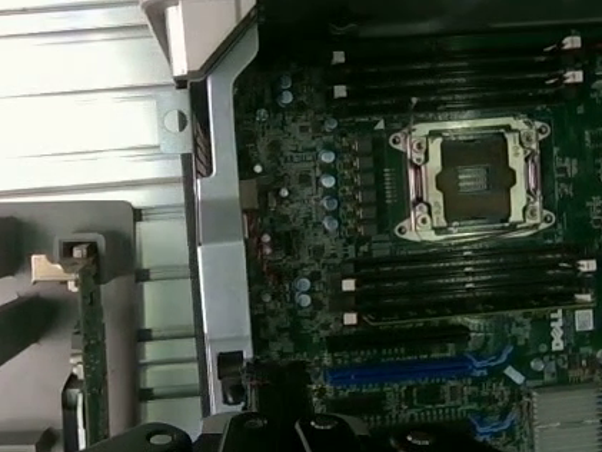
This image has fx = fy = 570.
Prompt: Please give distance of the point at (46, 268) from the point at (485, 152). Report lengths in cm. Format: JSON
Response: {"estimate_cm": 26.5}

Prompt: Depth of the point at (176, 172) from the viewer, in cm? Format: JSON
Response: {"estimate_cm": 36.0}

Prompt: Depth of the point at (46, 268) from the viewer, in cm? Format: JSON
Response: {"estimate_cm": 23.5}

